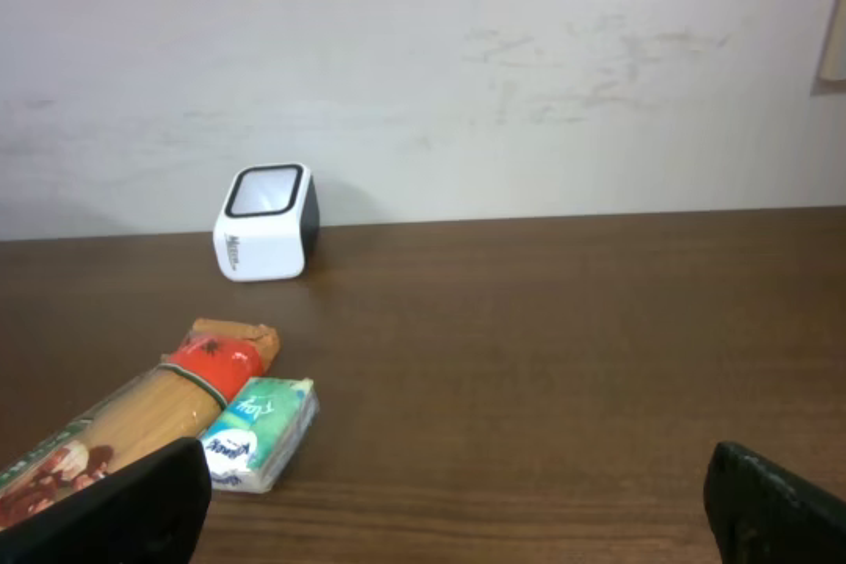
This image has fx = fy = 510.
Looking at this image, would you say the teal packet seen at (251, 439) sits more than 10 centimetres from the gripper's fingertips in a direct line? Answer: Yep
which way do i move the gripper sideways to line up with the long spaghetti packet seen at (168, 404)? Answer: Left
